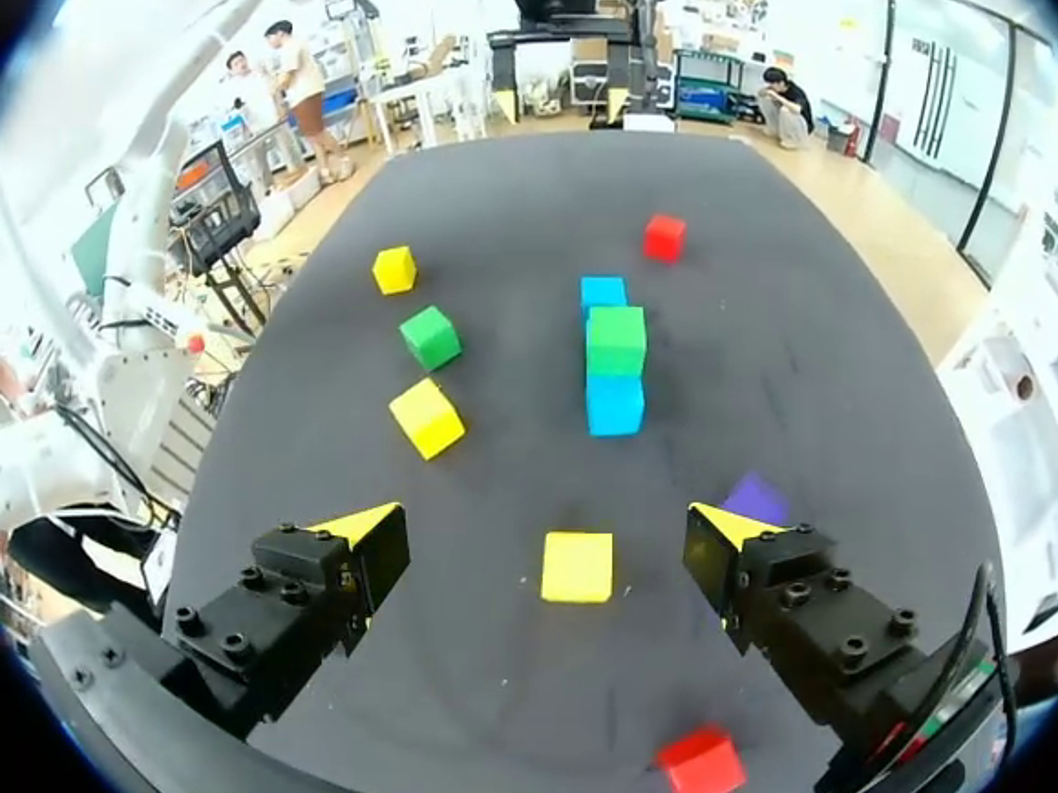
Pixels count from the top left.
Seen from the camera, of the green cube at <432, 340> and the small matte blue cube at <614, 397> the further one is the green cube.
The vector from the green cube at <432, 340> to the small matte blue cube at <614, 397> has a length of 13.0 cm.
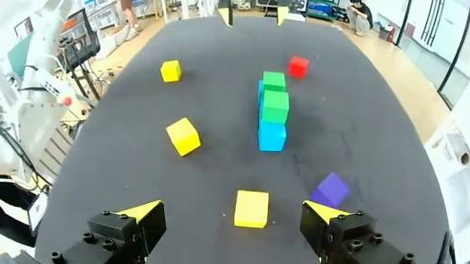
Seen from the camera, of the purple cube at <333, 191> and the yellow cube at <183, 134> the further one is the yellow cube.
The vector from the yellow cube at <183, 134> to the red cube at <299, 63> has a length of 25.3 cm.
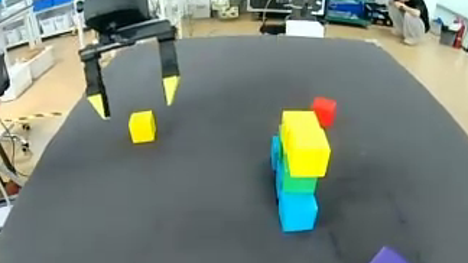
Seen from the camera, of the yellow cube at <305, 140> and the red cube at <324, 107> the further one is the red cube.
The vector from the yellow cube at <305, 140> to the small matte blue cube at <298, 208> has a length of 6.4 cm.
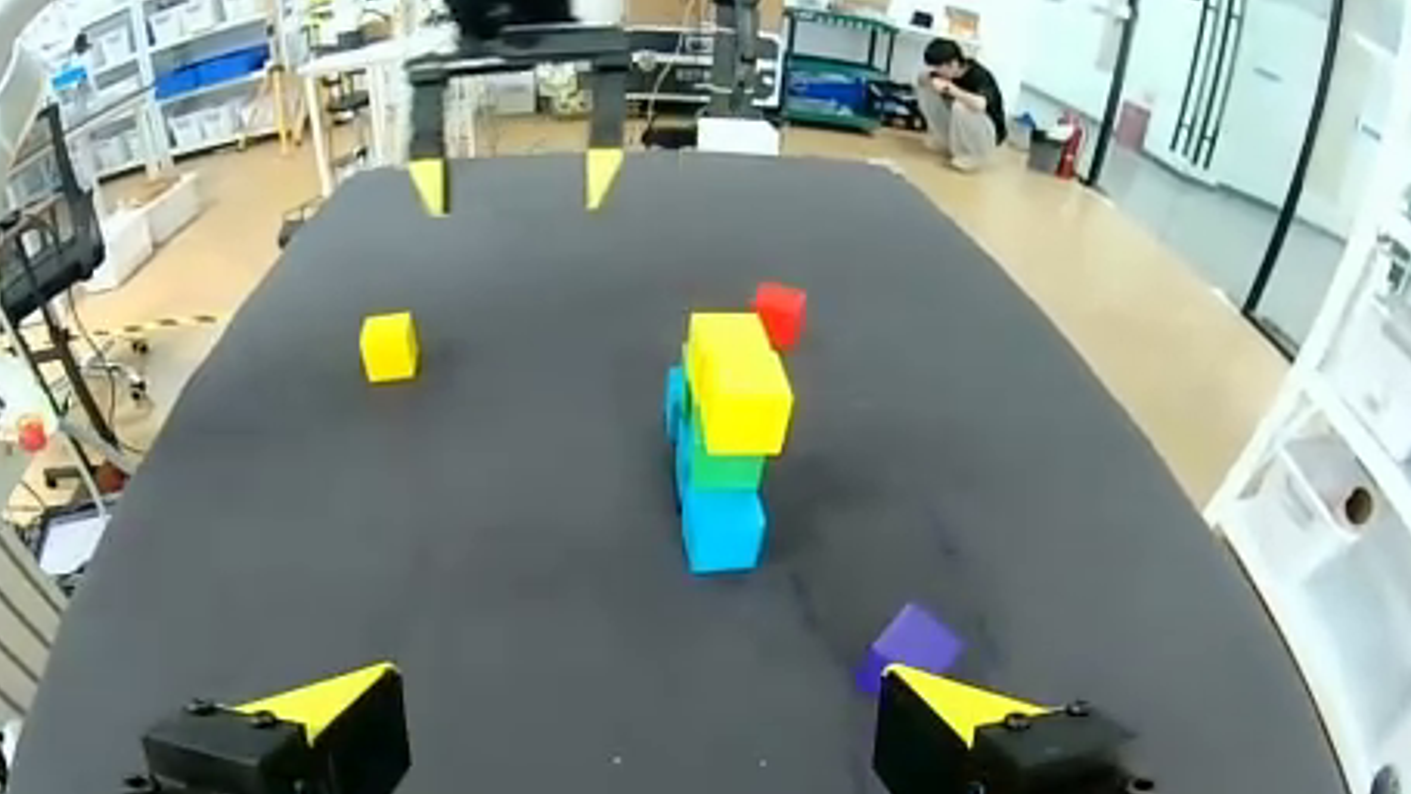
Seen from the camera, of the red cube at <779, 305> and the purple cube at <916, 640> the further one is the red cube.
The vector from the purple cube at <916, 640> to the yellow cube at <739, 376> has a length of 12.4 cm.
